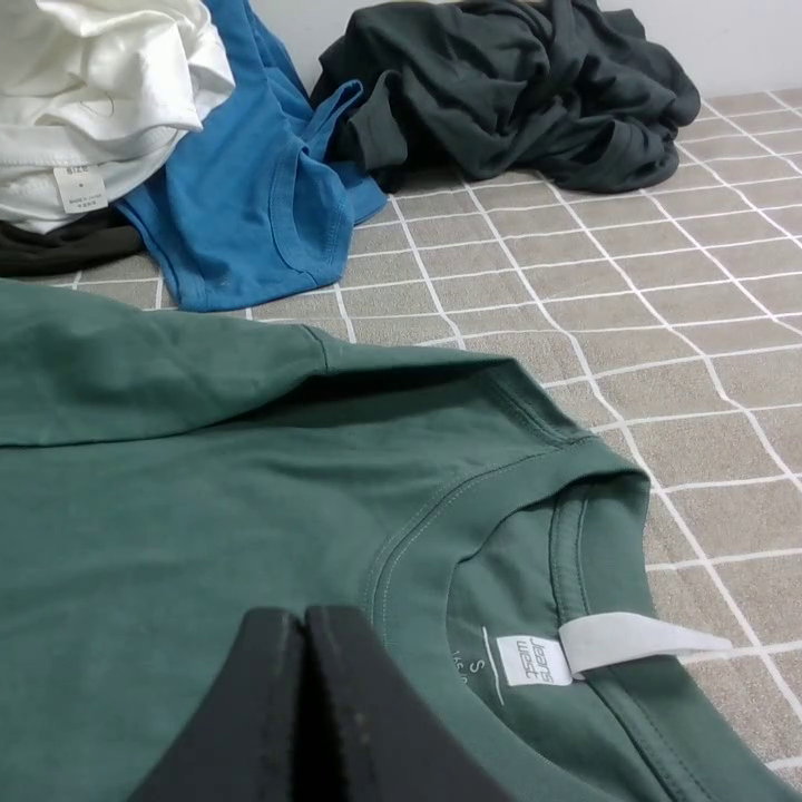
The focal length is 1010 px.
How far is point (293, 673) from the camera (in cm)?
9.7
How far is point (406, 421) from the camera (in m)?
0.431
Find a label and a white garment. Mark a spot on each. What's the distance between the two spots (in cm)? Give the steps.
Label: at (534, 661), depth ≈ 31.9 cm
White garment: at (78, 81), depth ≈ 58.8 cm
Offset in the image plane ≈ 33.5 cm
Depth offset = 58.8 − 31.9 = 26.9 cm
Straight-line distance = √(offset in the image plane² + depth offset²) = √(33.5² + 26.9²) = 43.0 cm
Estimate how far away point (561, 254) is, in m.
0.561
